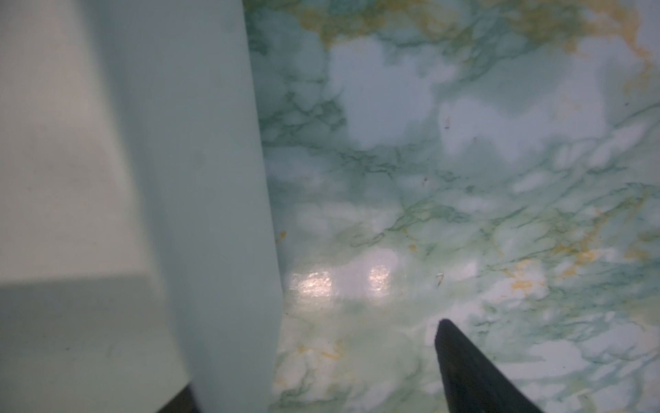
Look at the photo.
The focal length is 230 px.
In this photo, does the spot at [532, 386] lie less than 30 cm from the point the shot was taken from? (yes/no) Yes.
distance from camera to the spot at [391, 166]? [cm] Approx. 11.2 cm.
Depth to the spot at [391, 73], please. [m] Approx. 0.100 m.
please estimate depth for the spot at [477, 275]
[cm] Approx. 13.5 cm.
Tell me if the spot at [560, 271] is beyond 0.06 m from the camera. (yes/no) Yes.
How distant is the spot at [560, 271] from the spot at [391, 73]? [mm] Approx. 149 mm.
